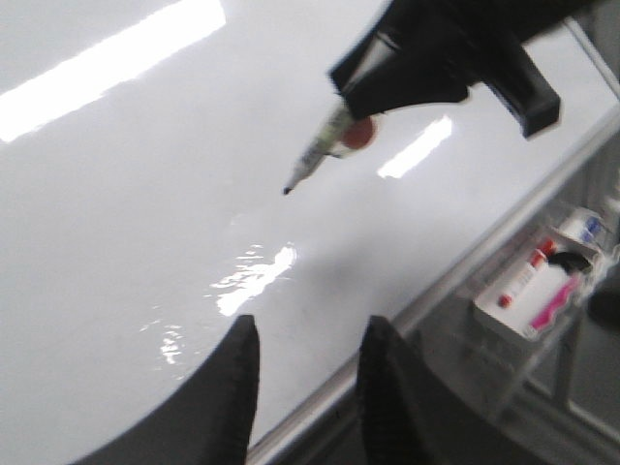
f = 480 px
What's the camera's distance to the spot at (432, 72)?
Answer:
I'd say 26.3 centimetres.
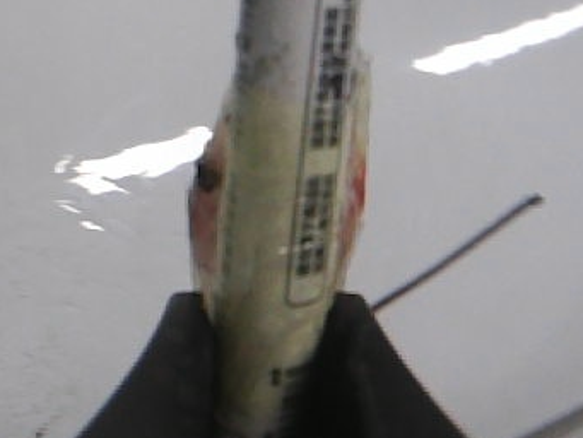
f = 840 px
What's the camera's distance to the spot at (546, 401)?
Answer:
I'd say 38.0 centimetres.
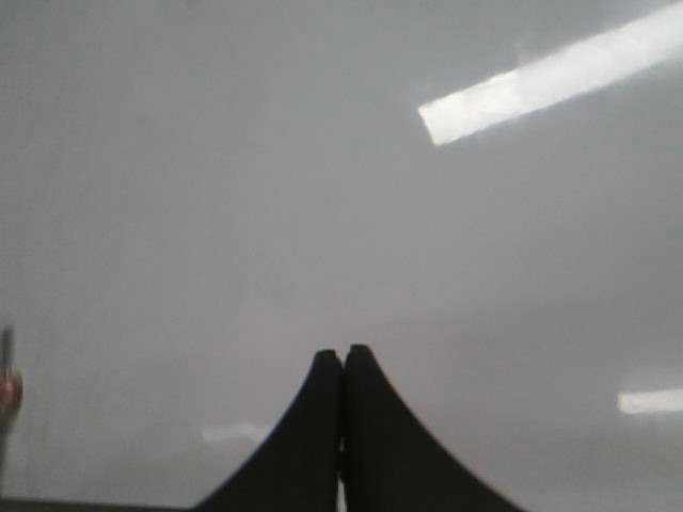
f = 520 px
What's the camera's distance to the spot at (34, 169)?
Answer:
I'd say 48.7 centimetres.
